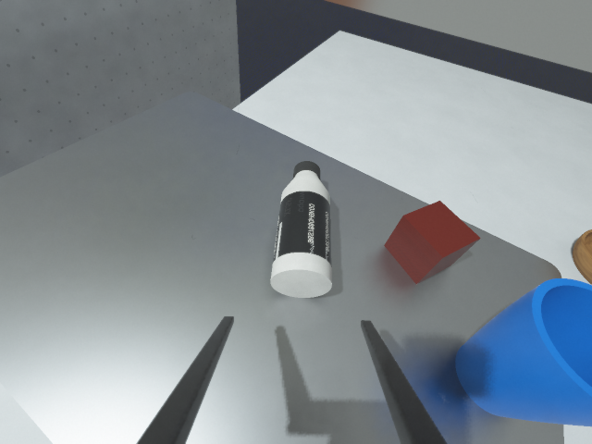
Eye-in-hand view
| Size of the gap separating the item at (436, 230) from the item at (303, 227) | 6 cm |
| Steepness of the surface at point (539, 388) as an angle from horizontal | 86° |
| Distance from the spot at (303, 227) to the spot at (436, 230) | 12 cm |
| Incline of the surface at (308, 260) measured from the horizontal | 5° |
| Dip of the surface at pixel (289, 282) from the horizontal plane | 90° |
